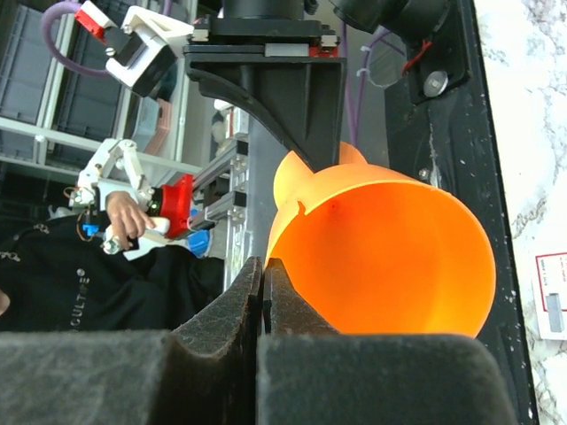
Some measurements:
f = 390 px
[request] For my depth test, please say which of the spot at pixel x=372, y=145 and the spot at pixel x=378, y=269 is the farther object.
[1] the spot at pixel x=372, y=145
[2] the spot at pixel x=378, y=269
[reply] [1]
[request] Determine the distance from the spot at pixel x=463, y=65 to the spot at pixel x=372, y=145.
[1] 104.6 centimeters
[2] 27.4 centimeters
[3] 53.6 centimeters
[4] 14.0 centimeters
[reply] [4]
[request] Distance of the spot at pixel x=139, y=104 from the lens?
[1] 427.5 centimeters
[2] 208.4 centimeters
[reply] [2]
